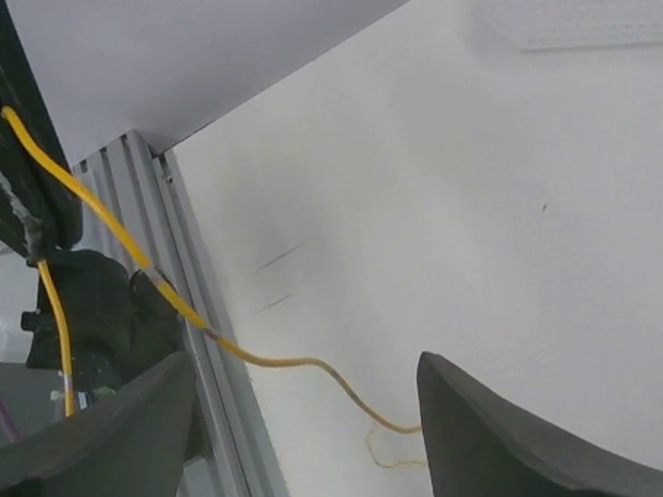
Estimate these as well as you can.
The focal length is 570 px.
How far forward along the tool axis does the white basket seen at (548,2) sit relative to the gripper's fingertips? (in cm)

37.9 centimeters along the approach axis.

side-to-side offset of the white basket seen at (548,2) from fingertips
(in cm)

Just about 18.8 centimeters to the right.

